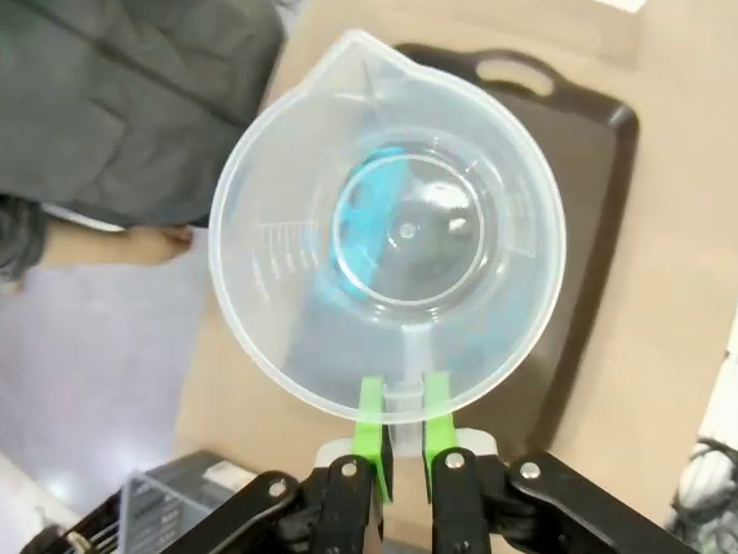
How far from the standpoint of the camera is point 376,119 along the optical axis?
0.133m

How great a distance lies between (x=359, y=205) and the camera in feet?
0.540

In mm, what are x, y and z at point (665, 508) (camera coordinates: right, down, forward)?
(345, 268, 421)

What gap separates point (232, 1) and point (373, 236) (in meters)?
0.464

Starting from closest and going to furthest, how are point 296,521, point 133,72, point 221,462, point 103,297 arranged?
point 296,521 < point 133,72 < point 221,462 < point 103,297

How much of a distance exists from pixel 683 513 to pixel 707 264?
37.6 cm

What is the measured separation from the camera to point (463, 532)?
0.081m

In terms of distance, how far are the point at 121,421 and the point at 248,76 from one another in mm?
1562

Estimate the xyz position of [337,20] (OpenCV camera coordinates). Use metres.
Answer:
(-0.038, -0.312, 0.512)

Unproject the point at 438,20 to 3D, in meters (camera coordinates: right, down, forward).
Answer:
(0.081, -0.299, 0.488)

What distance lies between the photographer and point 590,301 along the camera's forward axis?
1.403 ft

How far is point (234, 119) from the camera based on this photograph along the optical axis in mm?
566

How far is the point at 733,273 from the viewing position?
0.415m

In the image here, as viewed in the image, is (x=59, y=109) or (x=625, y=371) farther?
(x=625, y=371)

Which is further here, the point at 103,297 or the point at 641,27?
the point at 103,297

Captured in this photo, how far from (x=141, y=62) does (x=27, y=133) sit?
13.6 cm

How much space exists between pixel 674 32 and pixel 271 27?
20.27 inches

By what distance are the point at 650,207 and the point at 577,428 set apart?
24.9cm

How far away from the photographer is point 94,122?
40.2 centimetres

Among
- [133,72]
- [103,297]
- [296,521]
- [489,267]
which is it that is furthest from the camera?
[103,297]

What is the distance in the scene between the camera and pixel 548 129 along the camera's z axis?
1.503ft

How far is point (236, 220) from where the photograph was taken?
12.3 cm

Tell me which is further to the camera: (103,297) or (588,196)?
(103,297)
